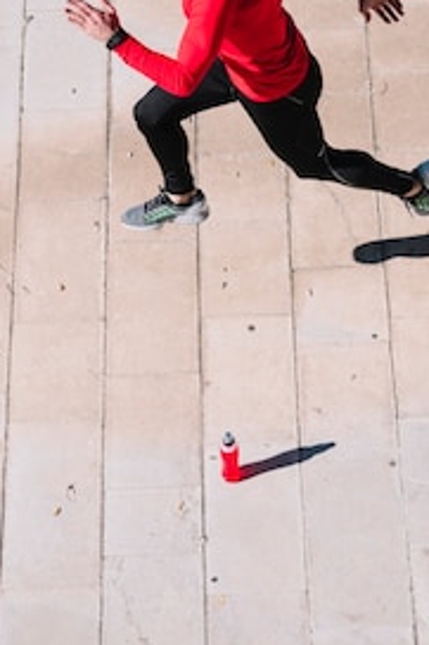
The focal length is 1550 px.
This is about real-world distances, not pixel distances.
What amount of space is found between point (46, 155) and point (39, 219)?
15.3 inches

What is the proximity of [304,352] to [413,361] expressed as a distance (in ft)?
1.76

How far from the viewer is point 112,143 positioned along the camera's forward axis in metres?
8.20

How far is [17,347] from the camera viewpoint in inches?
305

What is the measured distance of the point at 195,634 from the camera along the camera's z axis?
7.10 m

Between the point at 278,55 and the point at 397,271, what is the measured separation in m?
1.61

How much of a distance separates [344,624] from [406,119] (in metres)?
2.70

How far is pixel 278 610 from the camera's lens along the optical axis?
23.4 feet

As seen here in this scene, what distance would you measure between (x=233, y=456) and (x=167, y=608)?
0.75 meters

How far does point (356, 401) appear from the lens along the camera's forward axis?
7.57 m

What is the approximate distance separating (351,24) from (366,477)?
2577 millimetres

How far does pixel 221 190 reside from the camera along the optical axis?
804 cm

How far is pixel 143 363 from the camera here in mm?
7674

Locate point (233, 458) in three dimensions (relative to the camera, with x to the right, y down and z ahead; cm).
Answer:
(9, 62, 717)

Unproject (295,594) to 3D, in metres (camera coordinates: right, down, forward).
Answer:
(0.37, 1.23, 7.17)

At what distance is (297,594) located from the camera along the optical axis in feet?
23.5

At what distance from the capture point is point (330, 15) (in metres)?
8.47

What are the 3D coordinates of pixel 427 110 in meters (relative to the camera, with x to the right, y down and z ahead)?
(1.13, -1.13, 8.20)
